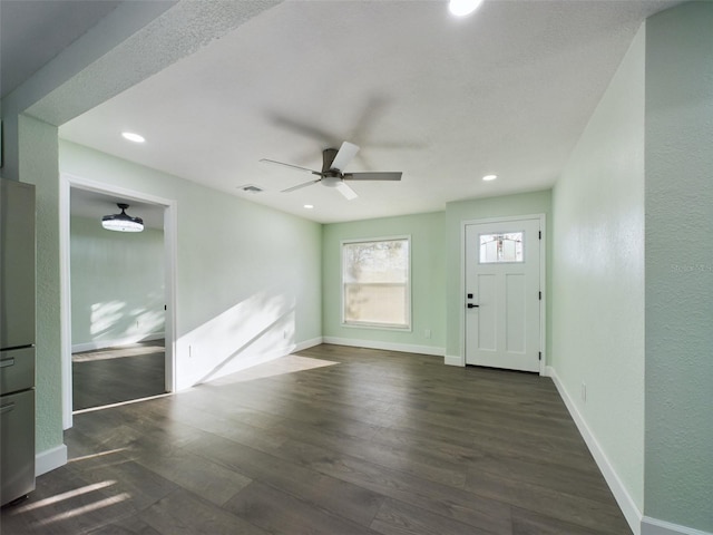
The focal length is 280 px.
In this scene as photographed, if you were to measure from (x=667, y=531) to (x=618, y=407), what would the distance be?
1.70 feet

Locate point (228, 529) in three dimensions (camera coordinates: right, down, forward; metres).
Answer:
(-0.64, 1.31, 1.40)

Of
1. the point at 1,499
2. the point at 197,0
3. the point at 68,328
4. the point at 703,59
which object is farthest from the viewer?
the point at 68,328

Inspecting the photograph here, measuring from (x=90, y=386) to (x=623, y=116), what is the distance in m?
5.53

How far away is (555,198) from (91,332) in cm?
804

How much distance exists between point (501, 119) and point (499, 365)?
3271mm

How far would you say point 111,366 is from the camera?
4.22 m

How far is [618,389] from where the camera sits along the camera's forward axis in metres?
1.58

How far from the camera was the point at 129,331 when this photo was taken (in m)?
5.86

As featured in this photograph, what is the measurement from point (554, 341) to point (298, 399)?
10.6ft

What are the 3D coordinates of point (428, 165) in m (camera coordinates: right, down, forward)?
(0.75, -1.07, 2.93)

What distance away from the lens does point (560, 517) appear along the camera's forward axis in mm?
1475

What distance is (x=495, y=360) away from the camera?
158 inches

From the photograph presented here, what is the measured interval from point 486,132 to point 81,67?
2574 millimetres

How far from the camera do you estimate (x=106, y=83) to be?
1.47 metres

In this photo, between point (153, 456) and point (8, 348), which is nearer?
point (8, 348)

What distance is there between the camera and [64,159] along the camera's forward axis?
2.40 m

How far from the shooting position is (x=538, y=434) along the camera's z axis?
7.51ft

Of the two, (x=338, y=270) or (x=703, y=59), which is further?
(x=338, y=270)

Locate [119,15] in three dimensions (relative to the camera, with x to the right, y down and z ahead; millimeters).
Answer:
(-1063, -1133, 1254)

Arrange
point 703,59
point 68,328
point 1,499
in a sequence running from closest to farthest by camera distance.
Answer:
point 703,59 → point 1,499 → point 68,328

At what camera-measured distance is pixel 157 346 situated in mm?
5695
